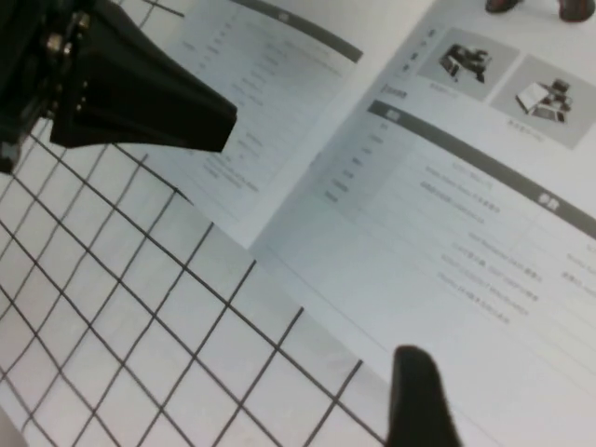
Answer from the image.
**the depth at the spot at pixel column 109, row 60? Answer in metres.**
Approximately 0.233 metres.

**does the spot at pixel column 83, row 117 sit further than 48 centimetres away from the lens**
No.

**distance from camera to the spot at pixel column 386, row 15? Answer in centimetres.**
Approximately 33.7 centimetres.

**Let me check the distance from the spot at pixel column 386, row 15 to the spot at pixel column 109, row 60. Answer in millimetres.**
Approximately 176 millimetres.

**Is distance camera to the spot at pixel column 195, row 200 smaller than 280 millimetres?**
No.

